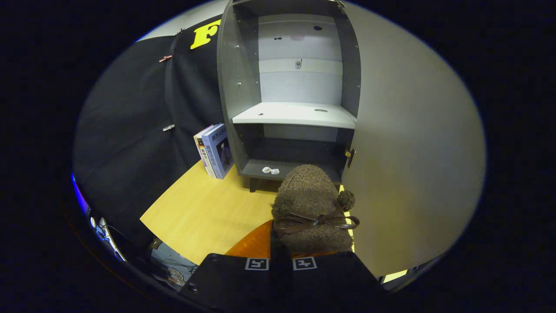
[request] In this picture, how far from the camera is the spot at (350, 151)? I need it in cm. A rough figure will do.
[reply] 36 cm
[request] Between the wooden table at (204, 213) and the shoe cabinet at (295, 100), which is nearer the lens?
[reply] The wooden table
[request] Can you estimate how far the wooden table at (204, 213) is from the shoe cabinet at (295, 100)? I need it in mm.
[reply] 645 mm
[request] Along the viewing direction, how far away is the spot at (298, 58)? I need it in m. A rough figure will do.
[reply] 0.43 m
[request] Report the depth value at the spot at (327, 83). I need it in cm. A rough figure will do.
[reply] 48 cm
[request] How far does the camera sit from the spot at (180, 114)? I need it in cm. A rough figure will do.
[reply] 82 cm
